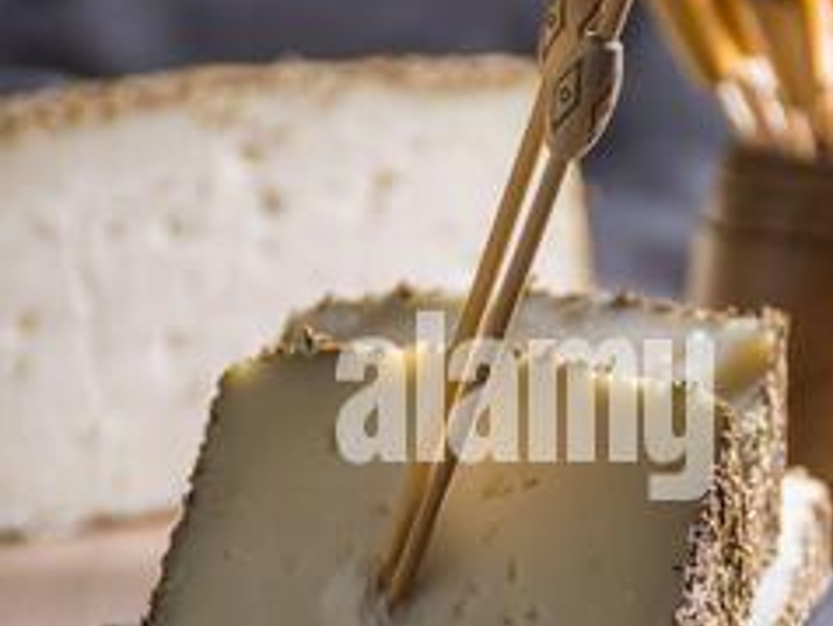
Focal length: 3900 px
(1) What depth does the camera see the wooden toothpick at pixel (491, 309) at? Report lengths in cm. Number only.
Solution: 53.6
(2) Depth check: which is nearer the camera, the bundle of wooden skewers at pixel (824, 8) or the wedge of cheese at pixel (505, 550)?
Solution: wedge of cheese
